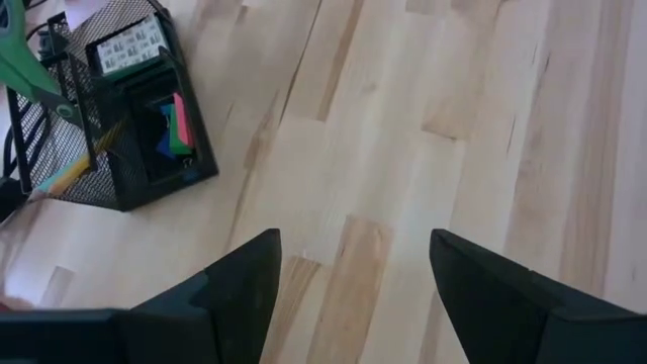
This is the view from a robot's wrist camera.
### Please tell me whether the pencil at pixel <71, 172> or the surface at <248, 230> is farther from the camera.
the surface at <248, 230>

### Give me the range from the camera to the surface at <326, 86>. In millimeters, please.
346mm

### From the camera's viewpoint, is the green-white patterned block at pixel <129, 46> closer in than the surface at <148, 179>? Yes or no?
no

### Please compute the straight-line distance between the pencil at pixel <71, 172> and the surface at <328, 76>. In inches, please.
9.6in

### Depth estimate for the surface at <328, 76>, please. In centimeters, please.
34.9cm

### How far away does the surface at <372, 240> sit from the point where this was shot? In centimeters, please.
30.7cm

